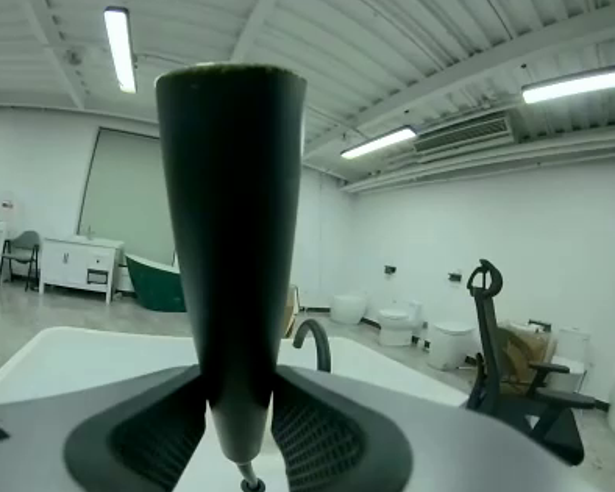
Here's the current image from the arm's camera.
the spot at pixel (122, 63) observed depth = 55 in.
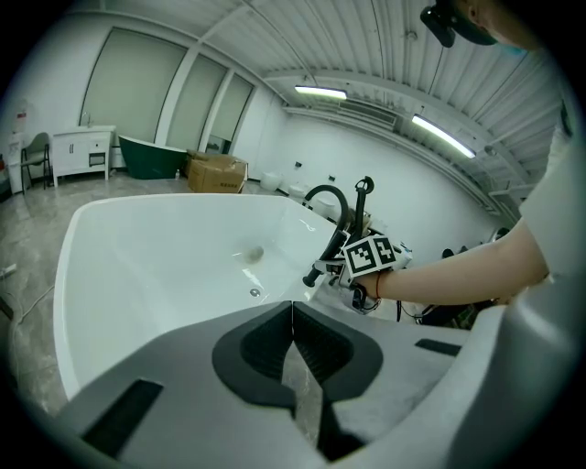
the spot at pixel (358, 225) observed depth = 50 in.
